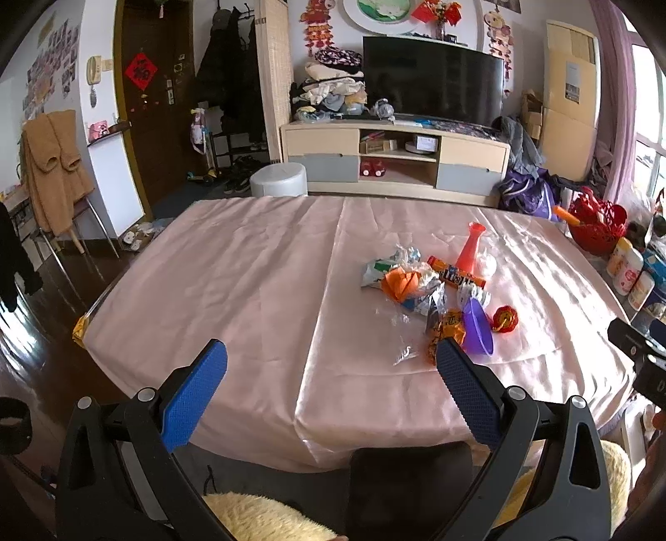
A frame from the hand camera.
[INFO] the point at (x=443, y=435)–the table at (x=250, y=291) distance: 31.7cm
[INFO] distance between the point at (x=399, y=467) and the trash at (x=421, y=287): 26.0cm
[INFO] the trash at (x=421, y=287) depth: 30.5cm
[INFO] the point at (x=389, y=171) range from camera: 167.5cm
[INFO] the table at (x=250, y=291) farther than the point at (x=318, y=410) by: 13.8cm
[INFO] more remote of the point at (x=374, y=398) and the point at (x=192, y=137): The point at (x=192, y=137)
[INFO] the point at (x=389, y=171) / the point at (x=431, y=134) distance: 42.1cm
